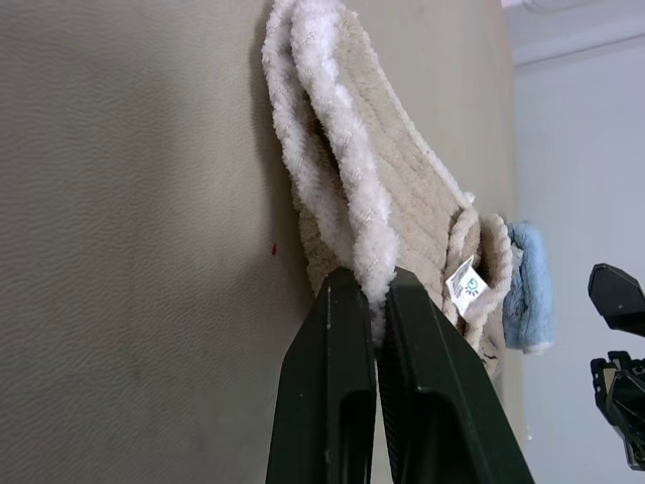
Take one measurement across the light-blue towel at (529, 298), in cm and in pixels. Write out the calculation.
Physical span ≈ 15.7 cm
Endpoints: (529, 223), (529, 353)
Span in pixels = 353 - 223 = 130 px
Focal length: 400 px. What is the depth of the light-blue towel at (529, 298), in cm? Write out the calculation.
Depth = focal length × physical span / span in pixels = 400 × 15.7 / 130 = 48.3 cm
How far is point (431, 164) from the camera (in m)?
0.195
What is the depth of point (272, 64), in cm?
10.3
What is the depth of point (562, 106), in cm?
83.2
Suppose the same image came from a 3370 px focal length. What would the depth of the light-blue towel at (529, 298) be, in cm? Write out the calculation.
Depth = focal length × physical span / span in pixels = 3370 × 15.7 / 130 = 407.0 cm
